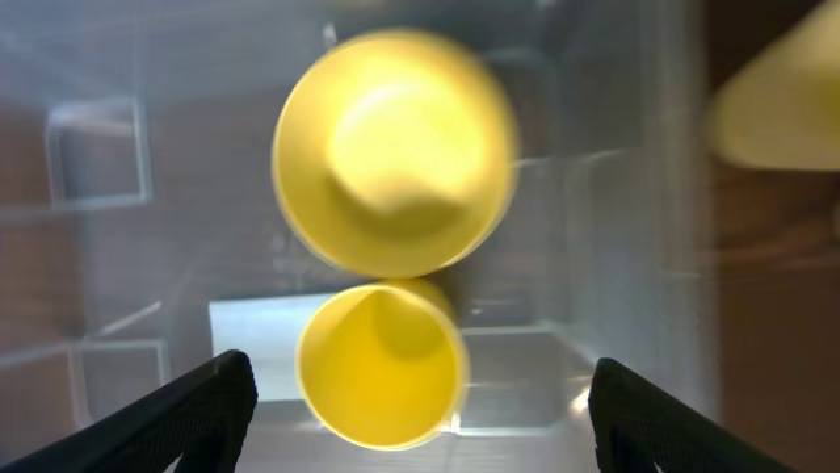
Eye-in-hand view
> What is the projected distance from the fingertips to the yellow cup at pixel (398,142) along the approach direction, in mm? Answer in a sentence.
Ignoring sideways offset, the yellow cup at pixel (398,142) is ahead of the fingertips along the gripper's axis by 184 mm.
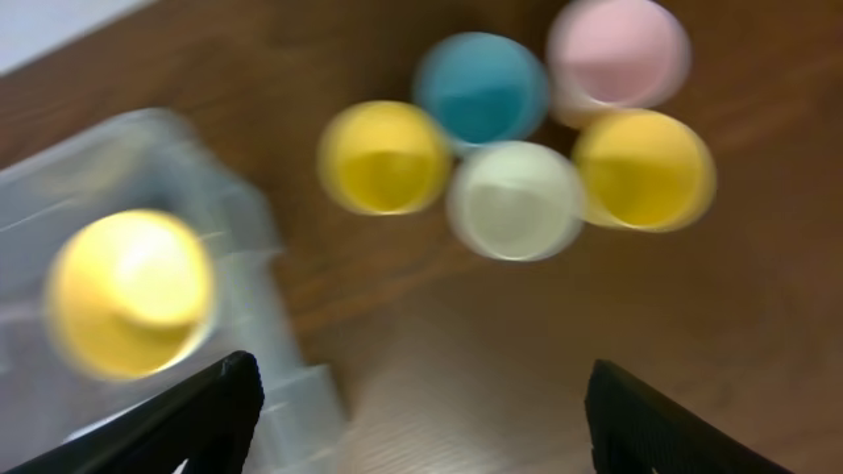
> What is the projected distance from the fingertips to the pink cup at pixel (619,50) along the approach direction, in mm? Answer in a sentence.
Ignoring sideways offset, the pink cup at pixel (619,50) is ahead of the fingertips along the gripper's axis by 238 mm.
